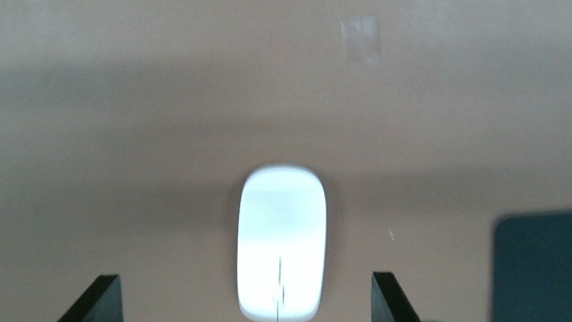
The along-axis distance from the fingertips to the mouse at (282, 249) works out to 125 millimeters.
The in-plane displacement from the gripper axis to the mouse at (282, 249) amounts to 15 millimeters right and 37 millimeters down.
